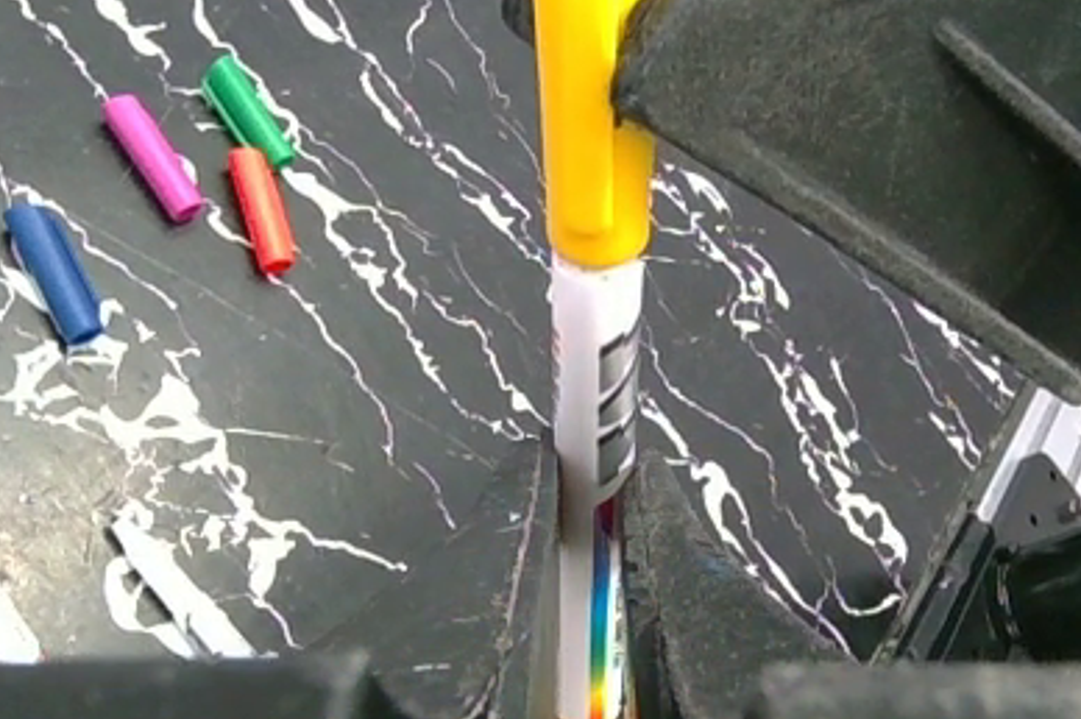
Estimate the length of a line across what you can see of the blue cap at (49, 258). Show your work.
Real span ≈ 4.4 cm
Edges: (23, 205), (91, 342)
Span in pixels = √((91 - 23)² + (342 - 205)²) = 153 px
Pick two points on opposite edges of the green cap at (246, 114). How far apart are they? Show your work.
Real span ≈ 4.1 cm
Edges: (213, 65), (281, 167)
Span in pixels = √((281 - 213)² + (167 - 65)²) = 123 px
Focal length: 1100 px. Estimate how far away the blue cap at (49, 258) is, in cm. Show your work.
Distance from the camera = focal length × real span / span in pixels = 1100 × 4.4 / 153 = 31.6 cm
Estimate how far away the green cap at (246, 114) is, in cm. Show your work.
Distance from the camera = focal length × real span / span in pixels = 1100 × 4.1 / 123 = 36.7 cm
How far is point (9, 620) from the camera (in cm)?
26.4
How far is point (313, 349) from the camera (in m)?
0.354
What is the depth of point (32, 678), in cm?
3.4
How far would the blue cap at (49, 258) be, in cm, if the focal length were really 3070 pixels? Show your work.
Distance from the camera = focal length × real span / span in pixels = 3070 × 4.4 / 153 = 88.3 cm
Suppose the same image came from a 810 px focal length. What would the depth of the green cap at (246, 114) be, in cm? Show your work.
Distance from the camera = focal length × real span / span in pixels = 810 × 4.1 / 123 = 27.0 cm
